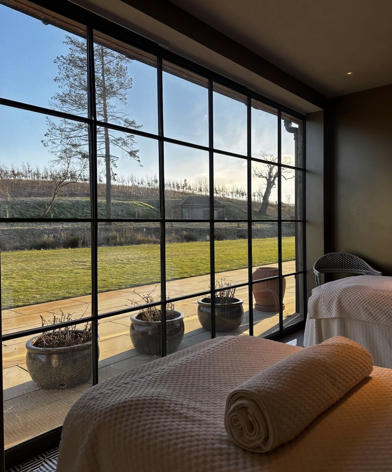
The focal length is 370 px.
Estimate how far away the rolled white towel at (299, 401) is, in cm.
94.8
